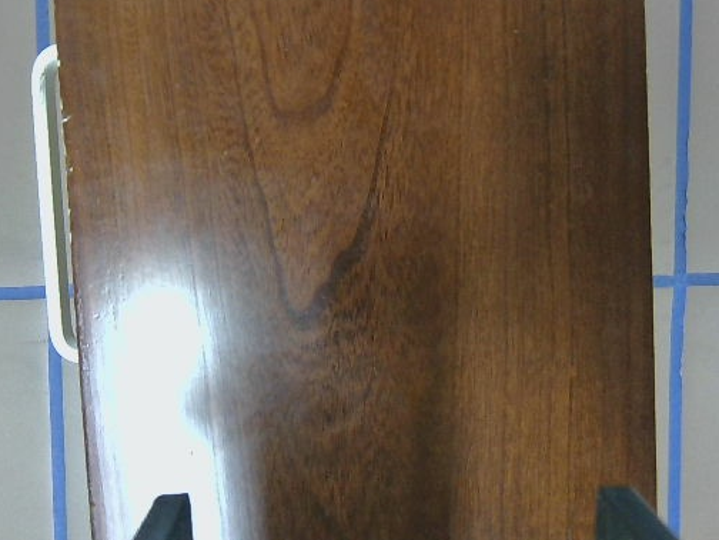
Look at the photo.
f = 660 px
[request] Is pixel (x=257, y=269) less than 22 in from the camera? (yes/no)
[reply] Yes.
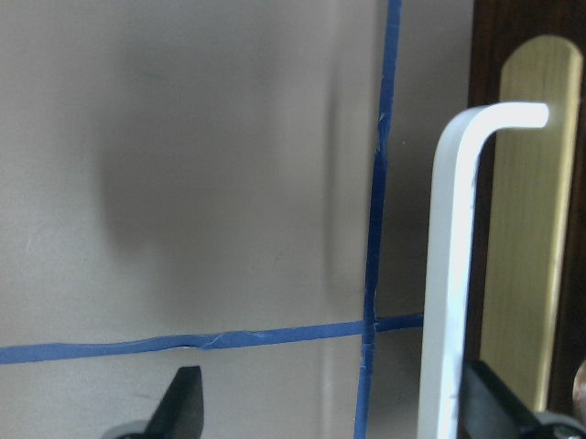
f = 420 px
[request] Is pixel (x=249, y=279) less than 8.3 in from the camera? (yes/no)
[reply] No.
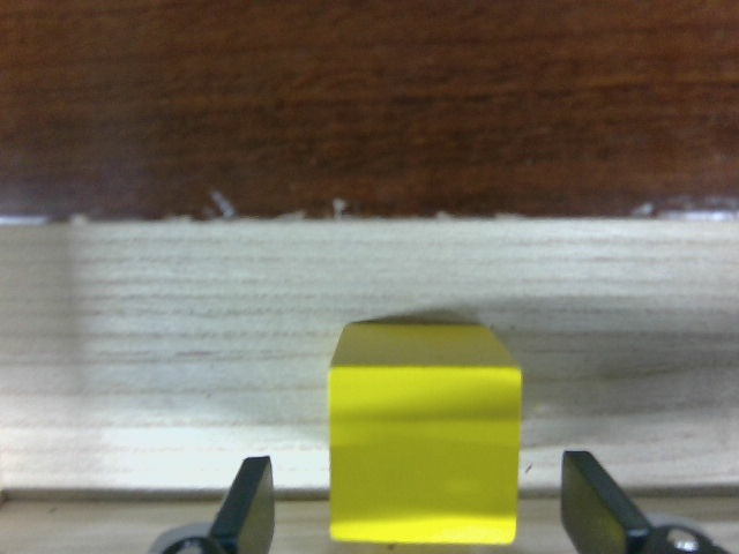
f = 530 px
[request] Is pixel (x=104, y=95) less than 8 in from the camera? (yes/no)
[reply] Yes.
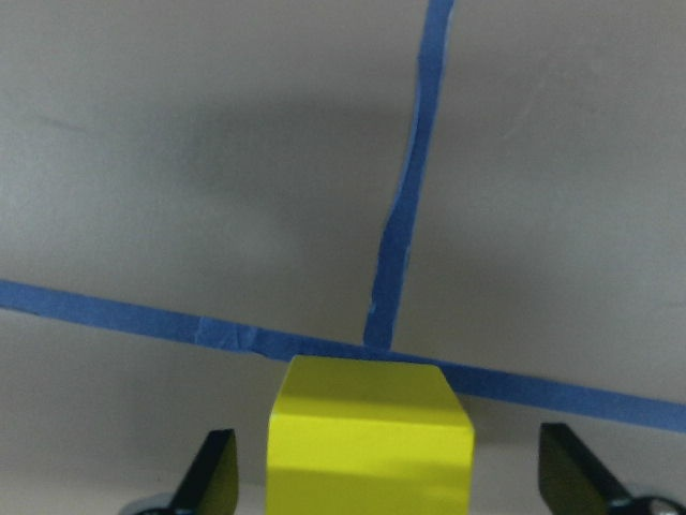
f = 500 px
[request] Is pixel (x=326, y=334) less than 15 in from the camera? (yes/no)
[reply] Yes.
